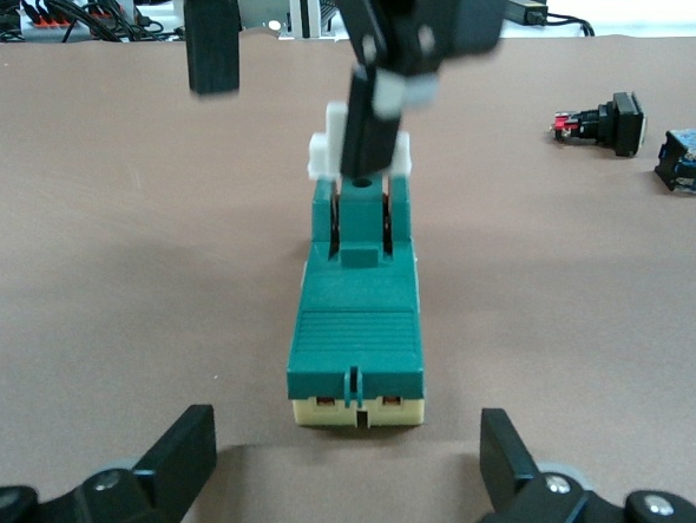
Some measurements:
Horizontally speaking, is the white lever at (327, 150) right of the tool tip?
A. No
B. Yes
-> A.
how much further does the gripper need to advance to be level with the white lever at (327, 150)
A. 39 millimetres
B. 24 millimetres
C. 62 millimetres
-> A.
